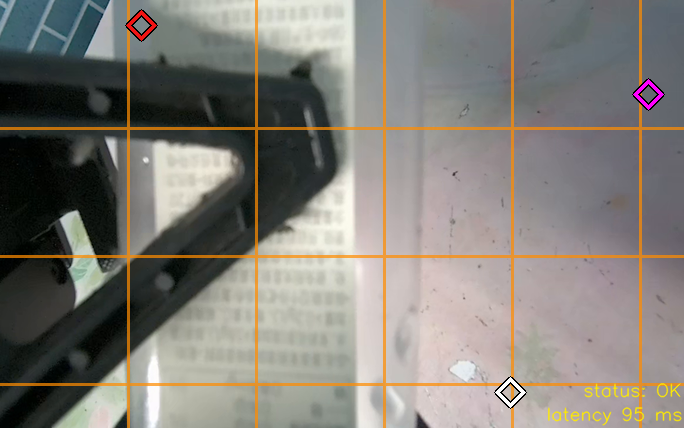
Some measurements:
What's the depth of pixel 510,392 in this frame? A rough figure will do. roughly 0.22 m
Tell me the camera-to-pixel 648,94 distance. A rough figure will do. roughly 0.22 m
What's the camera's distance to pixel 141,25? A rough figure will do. roughly 0.06 m
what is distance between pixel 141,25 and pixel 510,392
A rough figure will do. roughly 0.23 m
